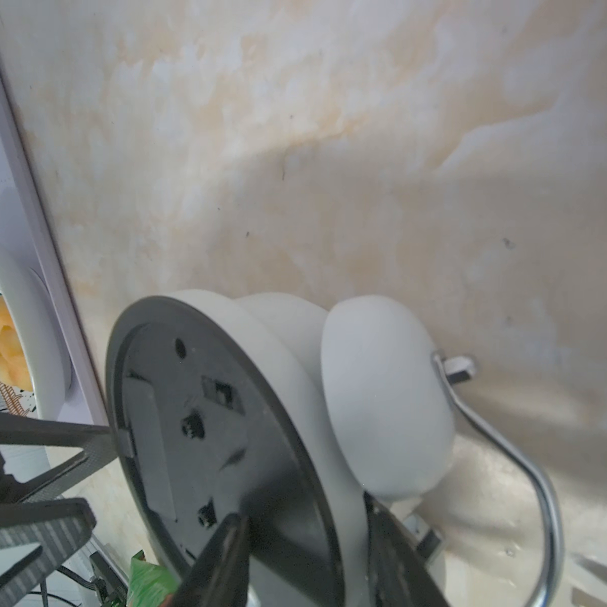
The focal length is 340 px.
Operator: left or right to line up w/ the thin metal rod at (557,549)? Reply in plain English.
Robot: I'm going with right.
